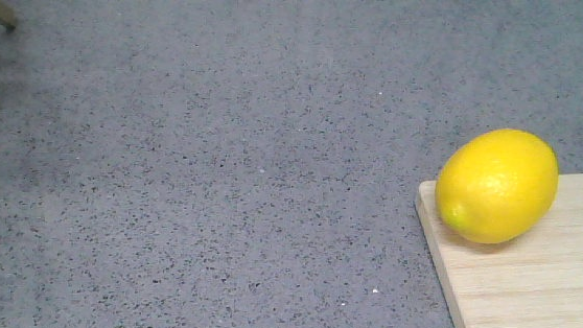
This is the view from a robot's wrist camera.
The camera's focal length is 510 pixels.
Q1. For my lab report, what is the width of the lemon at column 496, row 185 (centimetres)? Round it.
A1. 8 centimeters.

